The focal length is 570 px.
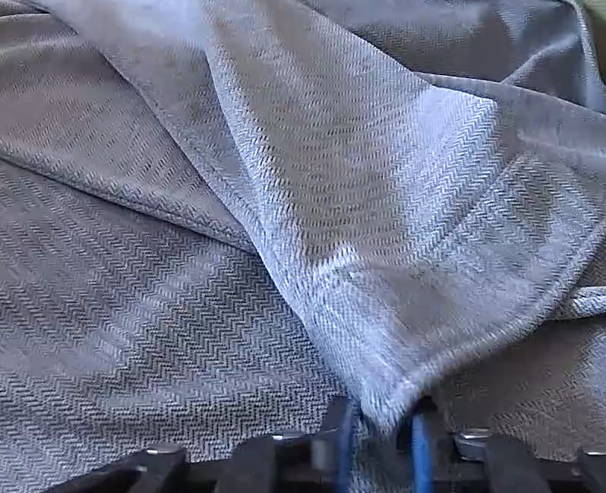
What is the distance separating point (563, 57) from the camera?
334 mm

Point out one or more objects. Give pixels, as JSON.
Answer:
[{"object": "blue-grey garment", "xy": [189, 177]}]

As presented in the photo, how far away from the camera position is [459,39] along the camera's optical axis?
34.2 cm

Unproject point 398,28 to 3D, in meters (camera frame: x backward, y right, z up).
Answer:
(-0.339, 0.056, 0.139)

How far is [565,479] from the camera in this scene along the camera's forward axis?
7.6cm

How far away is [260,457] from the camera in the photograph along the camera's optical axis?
87 mm

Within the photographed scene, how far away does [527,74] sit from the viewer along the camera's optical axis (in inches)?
13.09

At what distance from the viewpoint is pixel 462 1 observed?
357 mm

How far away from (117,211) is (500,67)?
0.862ft

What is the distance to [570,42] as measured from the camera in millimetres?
336

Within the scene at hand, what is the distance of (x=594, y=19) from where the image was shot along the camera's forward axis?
32.8 centimetres

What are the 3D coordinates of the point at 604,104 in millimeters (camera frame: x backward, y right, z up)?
(-327, 192, 97)
